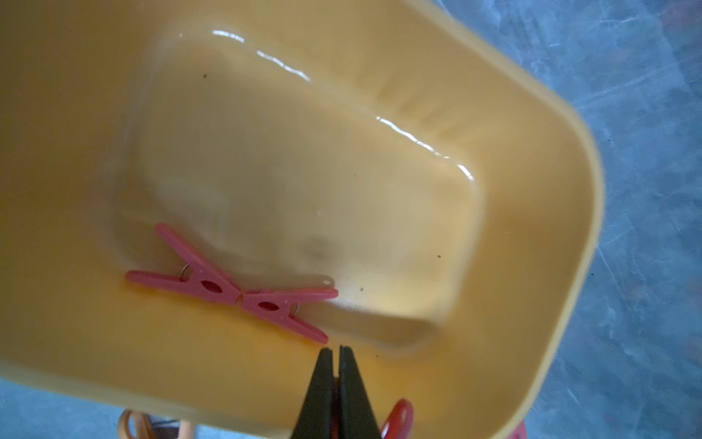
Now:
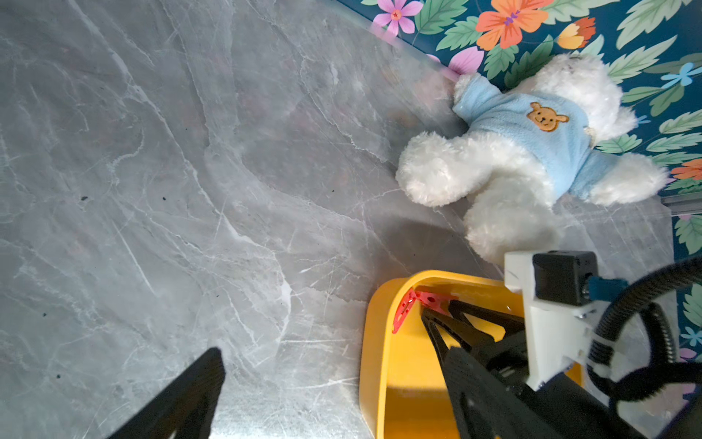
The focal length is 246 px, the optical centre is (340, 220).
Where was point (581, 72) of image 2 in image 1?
out of view
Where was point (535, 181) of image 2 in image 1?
out of view
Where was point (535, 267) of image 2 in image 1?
moved
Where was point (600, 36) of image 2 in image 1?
out of view
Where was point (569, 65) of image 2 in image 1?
out of view
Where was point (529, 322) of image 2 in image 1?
moved
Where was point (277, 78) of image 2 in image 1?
out of view
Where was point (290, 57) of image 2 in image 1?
out of view
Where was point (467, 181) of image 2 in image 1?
out of view
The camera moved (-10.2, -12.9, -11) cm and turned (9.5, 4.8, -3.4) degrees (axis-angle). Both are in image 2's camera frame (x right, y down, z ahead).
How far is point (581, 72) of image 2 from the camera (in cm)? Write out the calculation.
In image 1: out of view, so can't triangulate
Estimated depth ≈ 27.1 cm
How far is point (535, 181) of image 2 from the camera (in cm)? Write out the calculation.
In image 1: out of view, so can't triangulate
Estimated depth ≈ 25.7 cm
